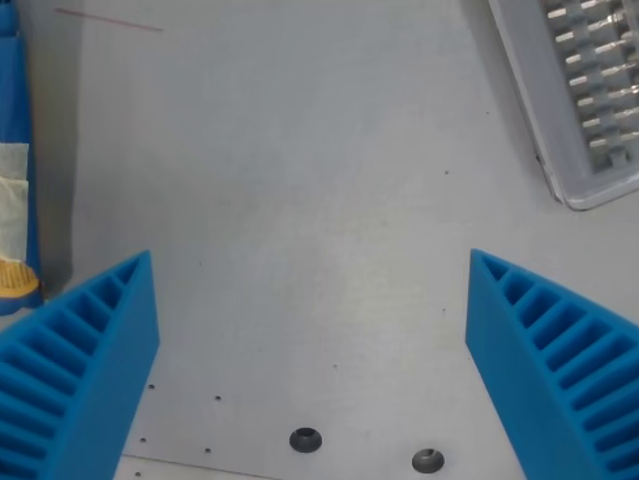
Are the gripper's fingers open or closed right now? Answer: The gripper is open, with a wide gap between its two fingers.
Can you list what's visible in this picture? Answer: A grey surface with small holes, a grey tray holding rows of shiny metal pieces, part of a blue item with a pale patch and a yellow area, and two blue ribbed gripper fingers.
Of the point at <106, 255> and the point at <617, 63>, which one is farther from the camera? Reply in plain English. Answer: That's the point at <106, 255>.
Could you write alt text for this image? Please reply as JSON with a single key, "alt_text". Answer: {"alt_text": "Two blue ribbed gripper fingers over a mostly bare grey surface, with a tray of shiny metal pieces at the upper right and a blue item at the left edge."}
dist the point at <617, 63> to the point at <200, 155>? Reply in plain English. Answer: They're about 18.5 cm apart.
